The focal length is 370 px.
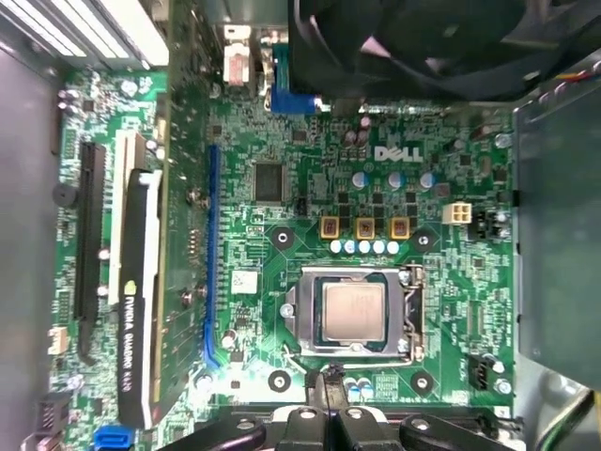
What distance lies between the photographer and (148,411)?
0.125 meters

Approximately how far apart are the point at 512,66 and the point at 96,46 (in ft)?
0.596

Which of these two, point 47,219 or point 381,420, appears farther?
point 47,219

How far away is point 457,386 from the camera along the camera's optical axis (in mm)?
195

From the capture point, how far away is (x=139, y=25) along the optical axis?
0.160 metres

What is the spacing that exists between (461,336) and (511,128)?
117 mm

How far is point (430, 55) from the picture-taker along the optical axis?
11.8cm

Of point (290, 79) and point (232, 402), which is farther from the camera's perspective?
point (232, 402)

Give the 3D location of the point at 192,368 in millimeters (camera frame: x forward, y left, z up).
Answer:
(191, 55, -71)

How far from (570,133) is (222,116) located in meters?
0.170

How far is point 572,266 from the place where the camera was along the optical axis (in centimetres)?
16.9

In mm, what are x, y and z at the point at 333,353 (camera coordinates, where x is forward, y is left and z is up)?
(190, -18, -63)

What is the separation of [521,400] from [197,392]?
177mm

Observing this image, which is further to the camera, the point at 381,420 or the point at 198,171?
the point at 198,171

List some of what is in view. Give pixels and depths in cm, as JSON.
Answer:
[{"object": "cpu", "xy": [353, 309], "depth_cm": 19.0}, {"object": "upright expansion card", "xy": [141, 281], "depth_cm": 12.4}, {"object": "black fan", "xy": [423, 38], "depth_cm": 10.9}]

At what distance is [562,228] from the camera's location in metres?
0.175

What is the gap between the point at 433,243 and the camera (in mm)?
198

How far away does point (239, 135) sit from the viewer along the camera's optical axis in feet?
0.650
